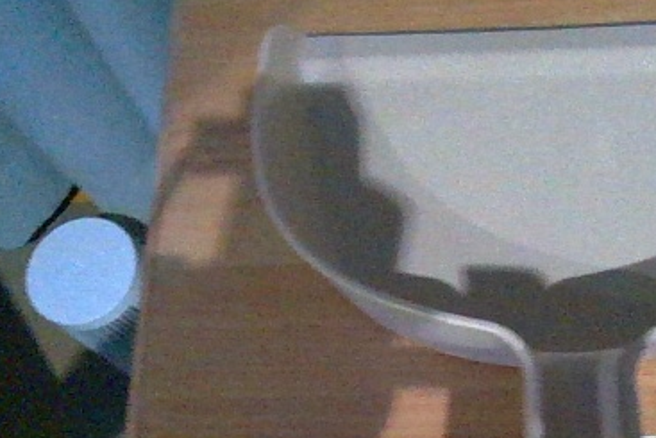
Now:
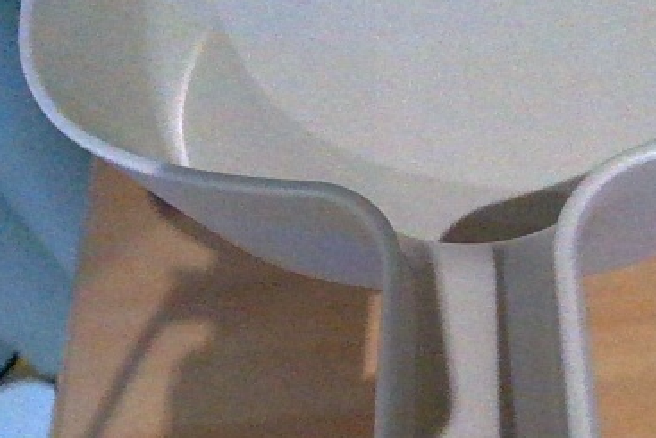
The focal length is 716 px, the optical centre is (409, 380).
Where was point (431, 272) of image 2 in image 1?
moved
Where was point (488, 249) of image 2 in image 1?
moved
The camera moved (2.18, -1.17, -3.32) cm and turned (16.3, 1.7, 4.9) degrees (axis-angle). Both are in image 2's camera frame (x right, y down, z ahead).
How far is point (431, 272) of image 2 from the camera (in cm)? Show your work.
In image 1: it moved, so can't triangulate
Depth ≈ 11.6 cm
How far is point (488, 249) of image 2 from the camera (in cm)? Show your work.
In image 1: it moved, so can't triangulate
Depth ≈ 12.0 cm
